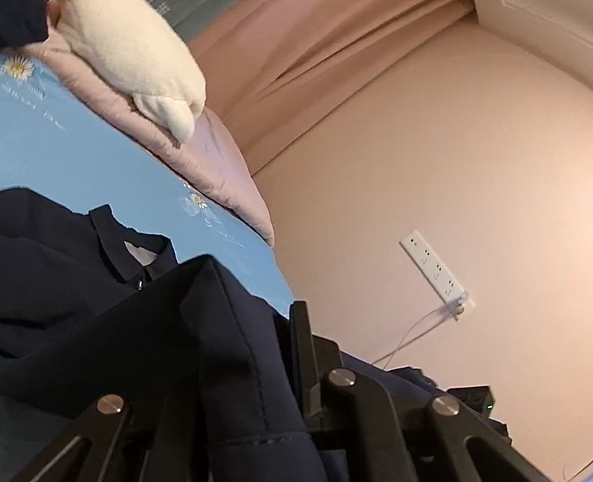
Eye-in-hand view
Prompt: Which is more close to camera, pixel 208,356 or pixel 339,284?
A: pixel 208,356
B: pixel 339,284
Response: A

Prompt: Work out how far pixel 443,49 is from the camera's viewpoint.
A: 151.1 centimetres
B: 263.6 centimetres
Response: A

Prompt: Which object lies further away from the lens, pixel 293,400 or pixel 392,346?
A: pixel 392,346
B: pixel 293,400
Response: A

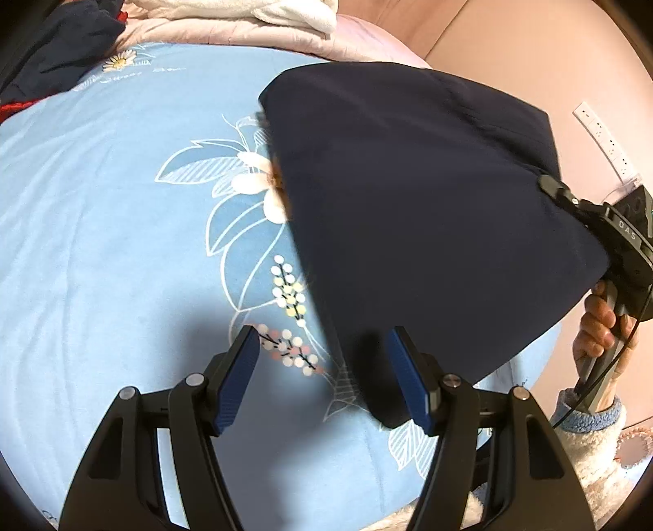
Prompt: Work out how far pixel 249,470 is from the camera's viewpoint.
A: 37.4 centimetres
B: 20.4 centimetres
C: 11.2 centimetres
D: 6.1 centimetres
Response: C

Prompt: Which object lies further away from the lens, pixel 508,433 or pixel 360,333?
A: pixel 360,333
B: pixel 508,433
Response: A

